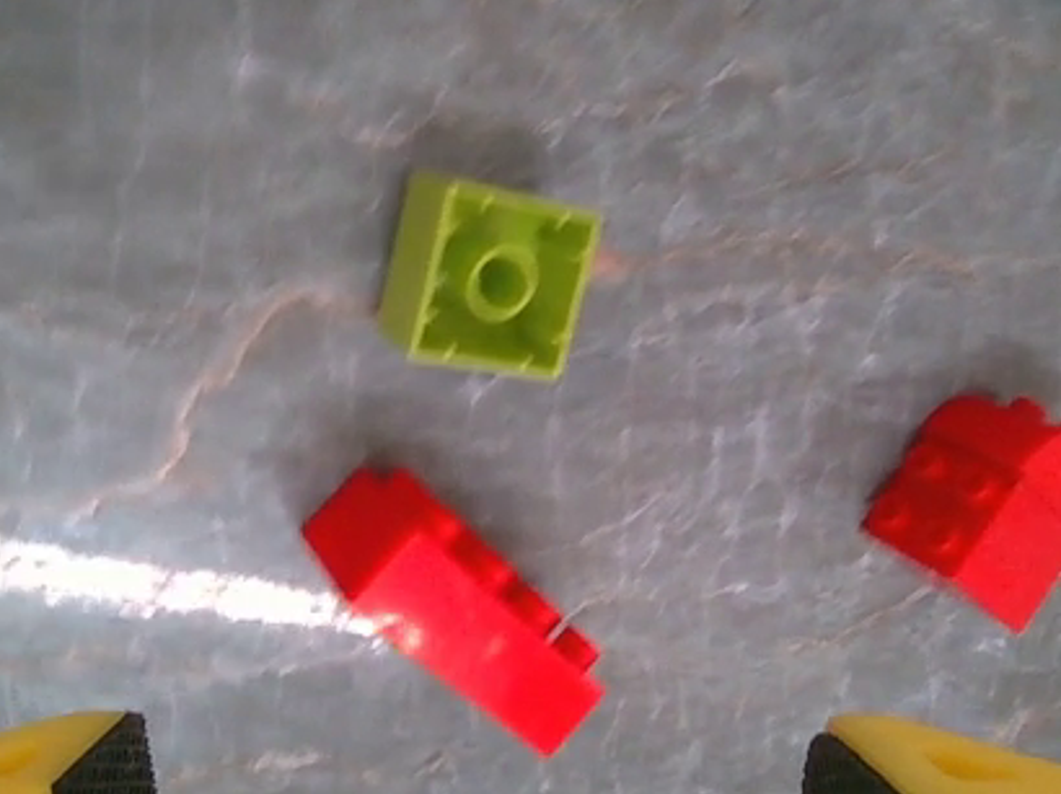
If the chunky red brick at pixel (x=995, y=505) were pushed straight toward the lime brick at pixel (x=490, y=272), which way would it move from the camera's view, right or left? left
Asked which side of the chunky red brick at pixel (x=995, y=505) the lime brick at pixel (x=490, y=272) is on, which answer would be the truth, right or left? left
